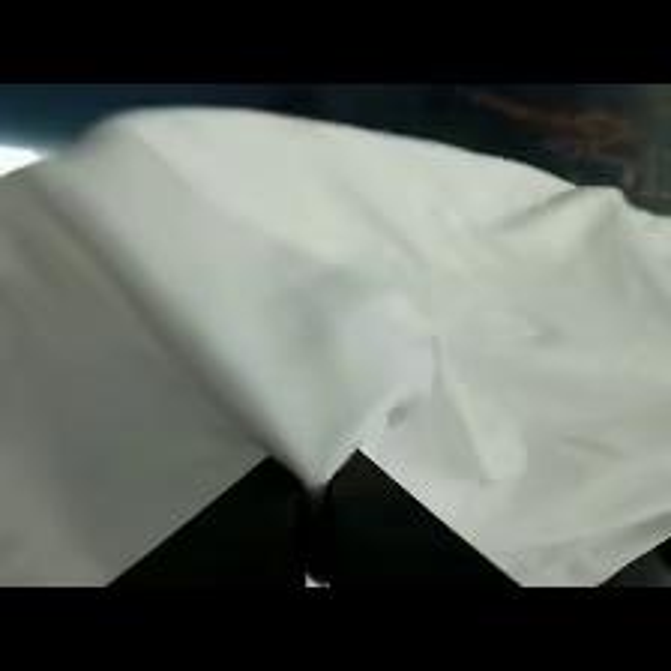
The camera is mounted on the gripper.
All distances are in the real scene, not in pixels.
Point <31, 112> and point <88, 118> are 2.0 centimetres apart.
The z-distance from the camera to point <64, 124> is 25.4 centimetres.
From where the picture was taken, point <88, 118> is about 25.9 centimetres away.
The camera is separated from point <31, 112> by 24.7 centimetres.
